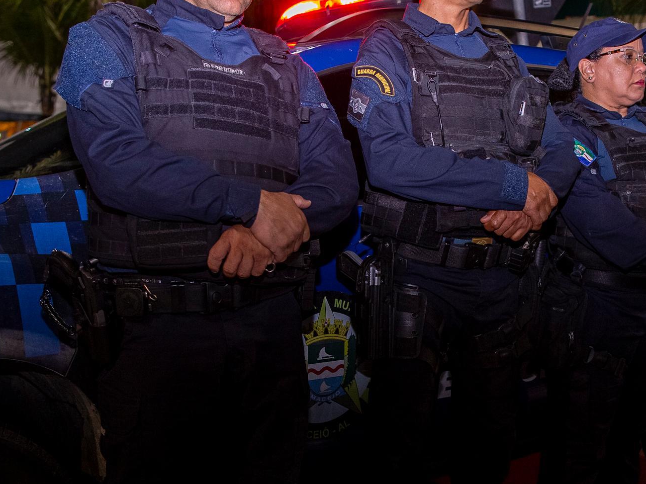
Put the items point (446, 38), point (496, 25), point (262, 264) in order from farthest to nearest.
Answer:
point (496, 25)
point (446, 38)
point (262, 264)

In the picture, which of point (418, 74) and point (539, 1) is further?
point (539, 1)

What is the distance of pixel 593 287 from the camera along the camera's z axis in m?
3.46

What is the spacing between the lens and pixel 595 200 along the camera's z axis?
3.37m

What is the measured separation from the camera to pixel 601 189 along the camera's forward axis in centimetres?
339

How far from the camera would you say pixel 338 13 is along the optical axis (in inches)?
174

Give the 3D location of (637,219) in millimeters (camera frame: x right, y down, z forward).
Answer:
(1057, -78, 3367)

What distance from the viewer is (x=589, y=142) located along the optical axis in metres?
3.43

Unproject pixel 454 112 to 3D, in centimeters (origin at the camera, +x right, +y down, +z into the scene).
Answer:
(39, -38, 302)

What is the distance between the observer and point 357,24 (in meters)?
4.41

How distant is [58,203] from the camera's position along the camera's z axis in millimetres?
2932

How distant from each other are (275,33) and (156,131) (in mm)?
2134

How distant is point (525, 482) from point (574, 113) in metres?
1.94

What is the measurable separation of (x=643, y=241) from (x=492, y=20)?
81.7 inches

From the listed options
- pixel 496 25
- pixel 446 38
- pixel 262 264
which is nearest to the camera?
pixel 262 264

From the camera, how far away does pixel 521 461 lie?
504 centimetres

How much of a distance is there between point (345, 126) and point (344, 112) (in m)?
0.08

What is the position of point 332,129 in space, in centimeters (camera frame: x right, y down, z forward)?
(3, -31, 291)

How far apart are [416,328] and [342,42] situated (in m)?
1.19

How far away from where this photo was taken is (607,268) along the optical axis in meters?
3.44

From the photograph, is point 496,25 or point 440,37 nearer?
point 440,37

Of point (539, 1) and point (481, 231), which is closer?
point (481, 231)

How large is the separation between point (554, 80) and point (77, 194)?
5.55ft
